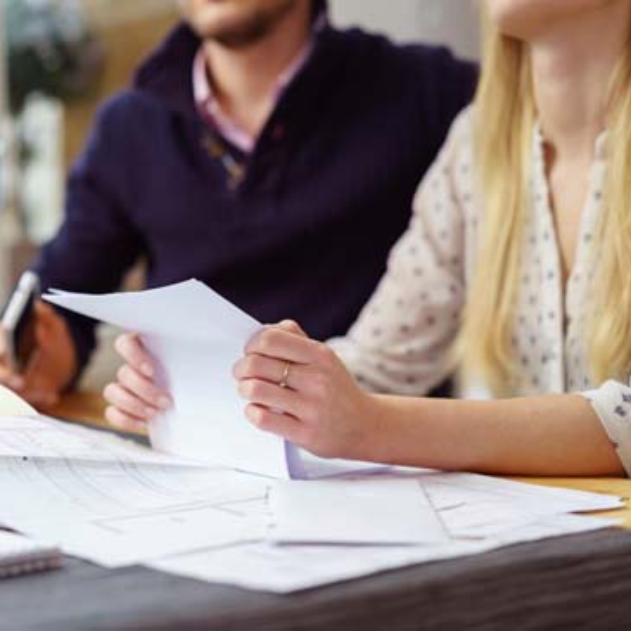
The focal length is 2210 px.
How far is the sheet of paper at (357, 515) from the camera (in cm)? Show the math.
Opposite edges: (268, 510), (436, 512)
Physical size: about 11.2 cm
Size in the image = sqrt((436 - 268)^2 + (512 - 510)^2) = 168 px
Distance from the camera = focal length * physical size / size in the image = 2210 * 11.2 / 168 = 147.3 cm
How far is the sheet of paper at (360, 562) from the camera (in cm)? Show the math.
Opposite edges: (152, 565), (613, 524)
Physical size: about 28.5 cm
Size in the image = sqrt((613 - 152)^2 + (565 - 524)^2) = 463 px
Distance from the camera = focal length * physical size / size in the image = 2210 * 28.5 / 463 = 136.0 cm
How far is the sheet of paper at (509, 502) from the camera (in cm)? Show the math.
Opposite edges: (421, 482), (623, 504)
Physical size: about 14.1 cm
Size in the image = sqrt((623 - 421)^2 + (504 - 482)^2) = 203 px
Distance from the camera = focal length * physical size / size in the image = 2210 * 14.1 / 203 = 153.5 cm
